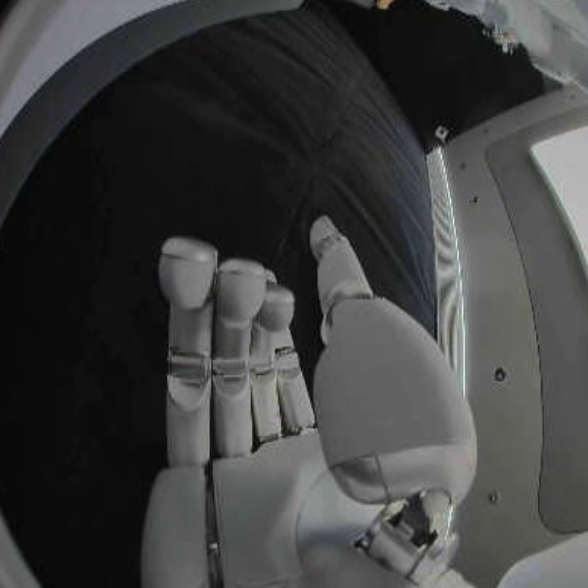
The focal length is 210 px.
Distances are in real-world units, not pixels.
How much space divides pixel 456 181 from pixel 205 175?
2591mm

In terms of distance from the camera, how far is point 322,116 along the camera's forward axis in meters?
0.98

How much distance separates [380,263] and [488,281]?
3.794 feet

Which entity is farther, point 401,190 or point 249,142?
point 401,190

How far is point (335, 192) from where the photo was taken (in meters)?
0.92

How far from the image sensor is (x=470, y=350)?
4.014ft

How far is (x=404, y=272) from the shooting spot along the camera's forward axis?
1.24 metres

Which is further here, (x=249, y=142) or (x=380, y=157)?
(x=380, y=157)

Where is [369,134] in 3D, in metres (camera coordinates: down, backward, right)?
(-0.974, -1.297, 0.542)

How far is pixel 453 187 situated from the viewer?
1807 mm

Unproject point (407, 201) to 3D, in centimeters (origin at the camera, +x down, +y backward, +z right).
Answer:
(-65.3, -150.2, 95.2)

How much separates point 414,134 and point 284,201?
2.67 m

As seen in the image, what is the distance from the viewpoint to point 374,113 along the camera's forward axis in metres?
1.45

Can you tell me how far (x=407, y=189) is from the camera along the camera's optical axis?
1.56 meters

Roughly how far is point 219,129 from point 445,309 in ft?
6.14

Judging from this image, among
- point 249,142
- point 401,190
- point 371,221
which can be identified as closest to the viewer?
point 249,142

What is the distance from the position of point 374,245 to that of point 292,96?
77.1 centimetres

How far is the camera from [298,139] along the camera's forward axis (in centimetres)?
83.7

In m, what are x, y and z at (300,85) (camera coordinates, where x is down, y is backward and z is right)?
(-0.924, -0.918, 0.008)

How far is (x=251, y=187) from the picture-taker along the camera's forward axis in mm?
657

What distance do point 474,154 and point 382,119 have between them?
1279 millimetres

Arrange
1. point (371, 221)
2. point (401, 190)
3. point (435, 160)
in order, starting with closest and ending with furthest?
1. point (371, 221)
2. point (401, 190)
3. point (435, 160)

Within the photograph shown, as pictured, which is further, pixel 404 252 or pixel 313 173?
pixel 404 252
